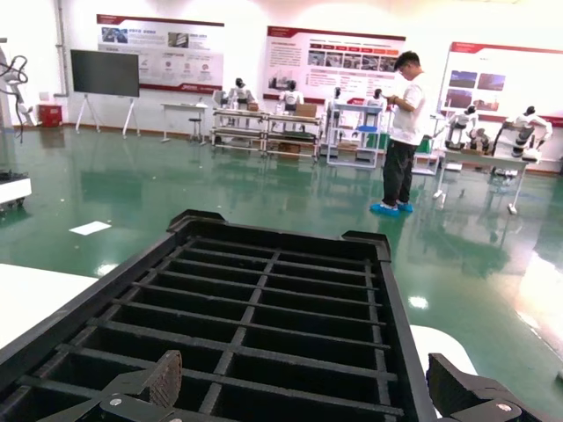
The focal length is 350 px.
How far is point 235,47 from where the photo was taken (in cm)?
617.9

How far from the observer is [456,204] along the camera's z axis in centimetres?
437.7

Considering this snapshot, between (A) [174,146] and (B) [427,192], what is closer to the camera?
(B) [427,192]

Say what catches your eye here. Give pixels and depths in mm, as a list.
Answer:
- person [402,133]: 3215 mm
- container [265,290]: 429 mm
- slot ribs [303,397]: 272 mm

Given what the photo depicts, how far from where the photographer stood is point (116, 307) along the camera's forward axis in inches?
14.55

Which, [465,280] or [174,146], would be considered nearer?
[465,280]

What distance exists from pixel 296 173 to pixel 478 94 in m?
3.42

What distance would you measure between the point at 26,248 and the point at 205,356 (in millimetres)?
2566

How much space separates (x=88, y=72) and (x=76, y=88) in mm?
387

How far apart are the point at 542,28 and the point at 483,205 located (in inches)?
130.68

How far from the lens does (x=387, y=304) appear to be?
0.39 meters

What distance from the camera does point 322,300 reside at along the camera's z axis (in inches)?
16.48

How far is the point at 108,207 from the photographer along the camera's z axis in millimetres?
3159

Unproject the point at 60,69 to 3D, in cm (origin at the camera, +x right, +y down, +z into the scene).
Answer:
(-419.3, -269.8, 640.6)

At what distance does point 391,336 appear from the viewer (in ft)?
1.15

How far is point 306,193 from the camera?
4.18 meters

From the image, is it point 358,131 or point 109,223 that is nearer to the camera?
point 109,223

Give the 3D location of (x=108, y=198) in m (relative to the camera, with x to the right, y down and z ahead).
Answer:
(-1.727, -0.149, 3.392)
